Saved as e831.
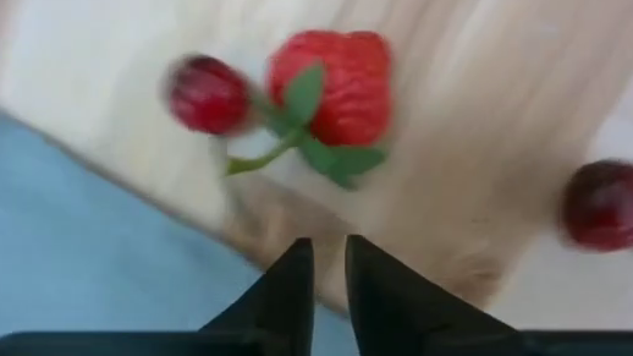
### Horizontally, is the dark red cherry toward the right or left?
left

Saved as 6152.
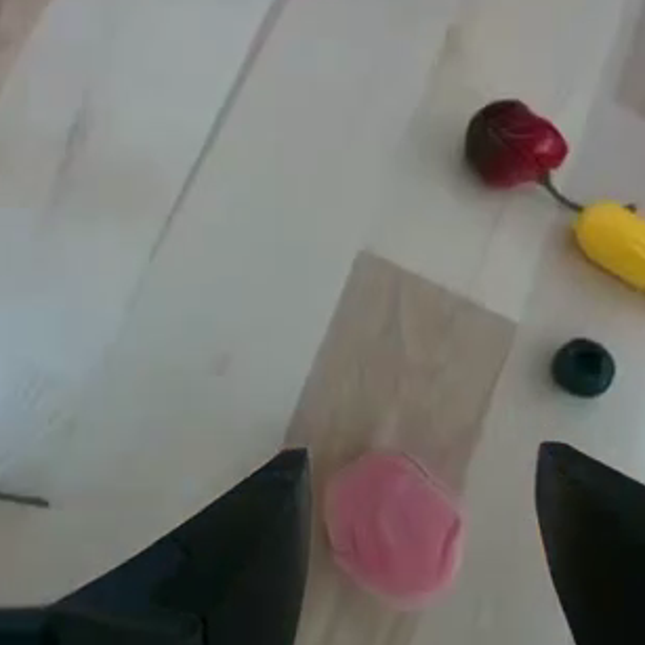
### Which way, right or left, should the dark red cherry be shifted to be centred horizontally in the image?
left

